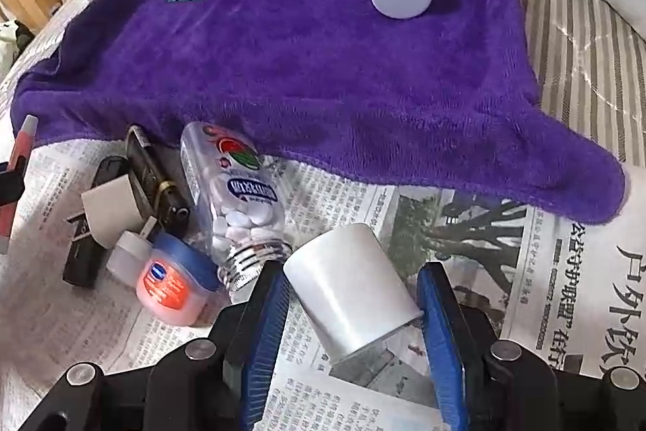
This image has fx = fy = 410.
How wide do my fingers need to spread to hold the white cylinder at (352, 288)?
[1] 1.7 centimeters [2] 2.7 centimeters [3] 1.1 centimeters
[2] 2.7 centimeters
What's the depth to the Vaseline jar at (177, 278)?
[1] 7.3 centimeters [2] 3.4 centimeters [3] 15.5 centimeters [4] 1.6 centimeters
[3] 15.5 centimeters
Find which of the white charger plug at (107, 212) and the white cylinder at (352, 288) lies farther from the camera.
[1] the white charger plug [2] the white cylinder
[1] the white charger plug
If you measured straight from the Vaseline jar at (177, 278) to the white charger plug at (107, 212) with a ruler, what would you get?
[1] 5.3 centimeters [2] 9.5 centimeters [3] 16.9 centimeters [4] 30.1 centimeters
[1] 5.3 centimeters
